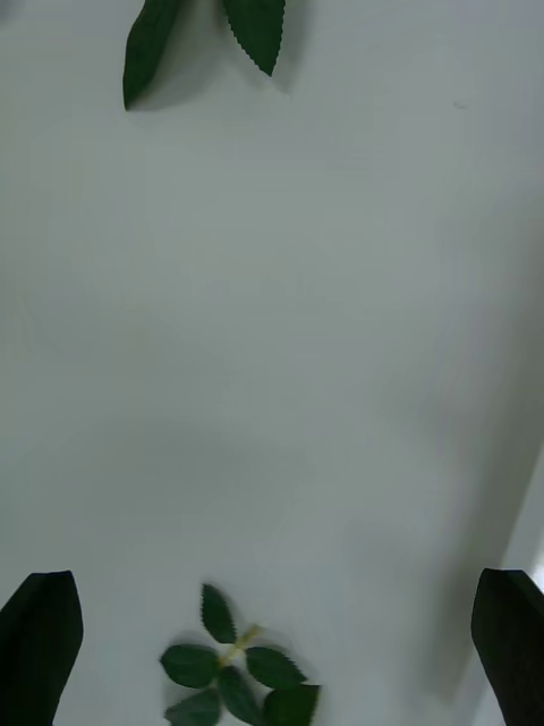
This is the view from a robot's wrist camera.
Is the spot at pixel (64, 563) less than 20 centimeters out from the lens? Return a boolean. false
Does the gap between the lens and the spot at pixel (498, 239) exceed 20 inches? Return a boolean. false
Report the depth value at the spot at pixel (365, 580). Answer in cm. 27.2 centimeters
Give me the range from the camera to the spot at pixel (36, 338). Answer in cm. 30.7 centimeters
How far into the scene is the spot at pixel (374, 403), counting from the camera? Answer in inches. 9.6 inches
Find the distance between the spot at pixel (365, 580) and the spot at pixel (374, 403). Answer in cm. 11.5 centimeters
